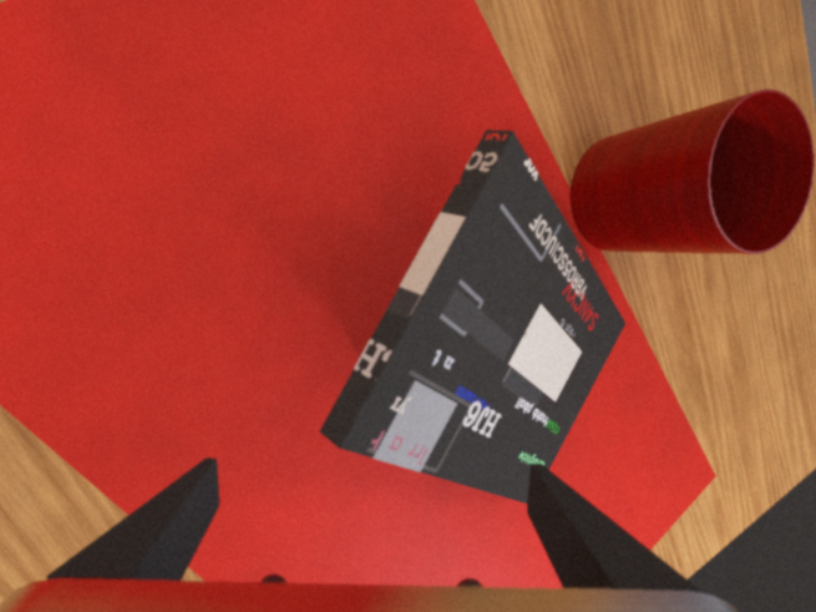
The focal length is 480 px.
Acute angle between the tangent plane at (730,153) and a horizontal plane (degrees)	89 degrees
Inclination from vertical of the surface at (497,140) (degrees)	24 degrees
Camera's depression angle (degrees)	65 degrees
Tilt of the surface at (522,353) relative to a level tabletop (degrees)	24 degrees
